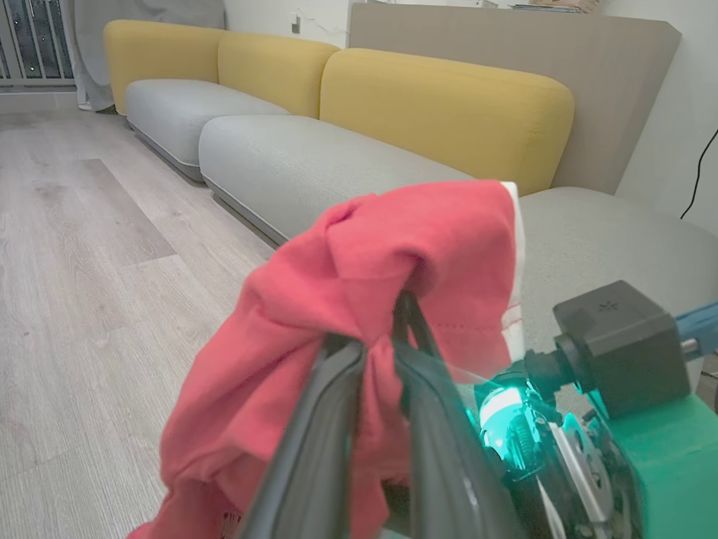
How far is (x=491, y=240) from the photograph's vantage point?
9.3 cm

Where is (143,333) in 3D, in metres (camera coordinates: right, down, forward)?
(-0.528, 0.156, 0.954)

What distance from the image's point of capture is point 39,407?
2.481 feet

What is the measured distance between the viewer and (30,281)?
108.6 centimetres

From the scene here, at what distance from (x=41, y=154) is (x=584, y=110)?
8.265ft

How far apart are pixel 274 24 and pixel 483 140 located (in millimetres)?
1994

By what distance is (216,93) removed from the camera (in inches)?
76.62

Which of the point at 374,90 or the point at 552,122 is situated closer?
the point at 552,122

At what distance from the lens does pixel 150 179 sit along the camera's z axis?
5.901ft

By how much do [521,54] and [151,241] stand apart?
1503 mm

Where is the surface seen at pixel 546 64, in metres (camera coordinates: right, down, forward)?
(0.676, -0.744, 1.254)

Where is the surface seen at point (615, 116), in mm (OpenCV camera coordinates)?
(844, -506, 1131)

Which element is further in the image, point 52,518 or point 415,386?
point 52,518

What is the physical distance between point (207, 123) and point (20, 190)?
0.821 m

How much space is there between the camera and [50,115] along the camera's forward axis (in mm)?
2635

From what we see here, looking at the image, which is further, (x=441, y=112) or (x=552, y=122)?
(x=441, y=112)

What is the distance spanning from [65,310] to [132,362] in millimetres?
294

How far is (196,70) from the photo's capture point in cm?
244.8

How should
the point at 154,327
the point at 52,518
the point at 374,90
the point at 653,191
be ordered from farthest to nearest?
the point at 374,90, the point at 653,191, the point at 154,327, the point at 52,518

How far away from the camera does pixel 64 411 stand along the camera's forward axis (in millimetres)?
754

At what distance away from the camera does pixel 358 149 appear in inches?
50.04

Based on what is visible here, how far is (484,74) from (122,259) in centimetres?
133.0

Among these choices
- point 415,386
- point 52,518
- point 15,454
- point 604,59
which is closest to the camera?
point 415,386
